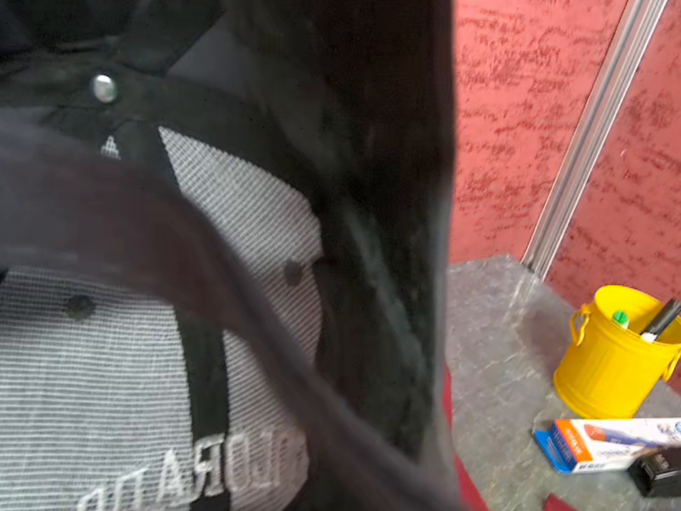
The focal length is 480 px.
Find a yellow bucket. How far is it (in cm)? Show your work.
Location: (612, 366)
Opposite edges: (567, 404), (662, 303)
Size in the image = √((662 − 567)² + (404 − 303)²) = 139 px
Actual size ≈ 14.7 cm
Distance = focal length × actual size ÷ size in the image = 480 × 14.7 ÷ 139 = 50.8 cm
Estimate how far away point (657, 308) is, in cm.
53.6
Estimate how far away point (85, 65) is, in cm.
15.1
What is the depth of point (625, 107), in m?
0.68
